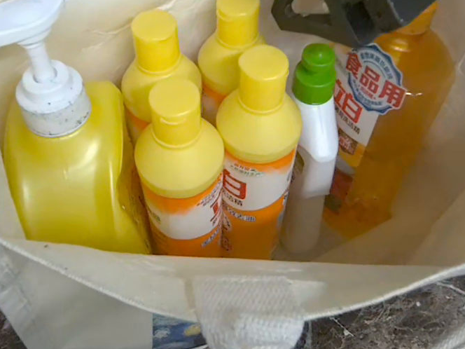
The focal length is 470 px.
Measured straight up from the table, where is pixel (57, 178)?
~0.210 metres
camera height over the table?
~0.417 metres
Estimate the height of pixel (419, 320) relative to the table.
~0.000 metres
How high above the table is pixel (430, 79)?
~0.186 metres
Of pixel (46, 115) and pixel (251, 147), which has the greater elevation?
pixel (46, 115)
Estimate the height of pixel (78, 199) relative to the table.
~0.200 metres
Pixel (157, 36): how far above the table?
~0.239 metres
